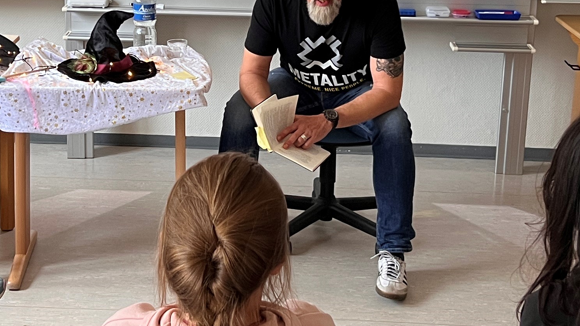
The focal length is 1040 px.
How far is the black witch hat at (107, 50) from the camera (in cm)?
320.3
